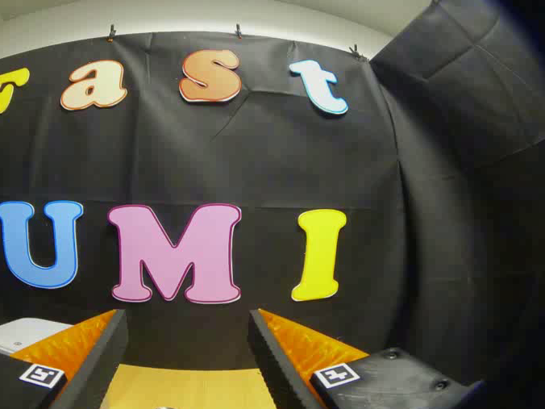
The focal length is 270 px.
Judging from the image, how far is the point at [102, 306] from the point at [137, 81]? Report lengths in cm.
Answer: Close to 79.3 cm.
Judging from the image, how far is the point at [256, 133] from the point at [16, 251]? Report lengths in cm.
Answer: Close to 83.9 cm.
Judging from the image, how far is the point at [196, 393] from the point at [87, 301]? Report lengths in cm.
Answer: Close to 46.2 cm.
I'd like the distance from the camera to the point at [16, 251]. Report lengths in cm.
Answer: The point at [16, 251] sits about 45.5 cm away.
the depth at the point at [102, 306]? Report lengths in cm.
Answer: Depth: 56.3 cm.
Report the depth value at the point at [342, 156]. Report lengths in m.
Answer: Estimated at 0.802 m.
